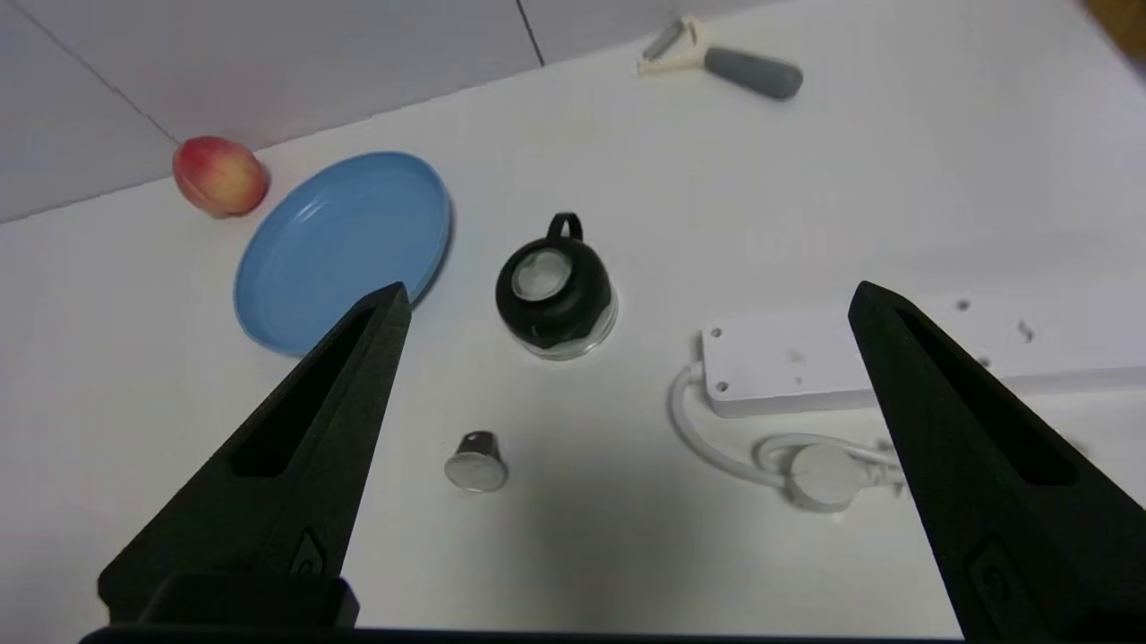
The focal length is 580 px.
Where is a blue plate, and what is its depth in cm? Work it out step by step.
Pixel: (345, 246)
Opposite edges: (234, 297), (450, 200)
Apparent size = √((450 - 234)² + (297 - 200)²) = 237 px
Actual size ≈ 20.3 cm
Depth = focal length · actual size / apparent size = 580 · 20.3 / 237 = 49.7 cm
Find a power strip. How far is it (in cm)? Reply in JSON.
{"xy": [805, 362], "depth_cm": 30.5}
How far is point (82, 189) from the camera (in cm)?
66.2
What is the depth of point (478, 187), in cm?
49.7
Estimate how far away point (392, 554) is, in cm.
35.9
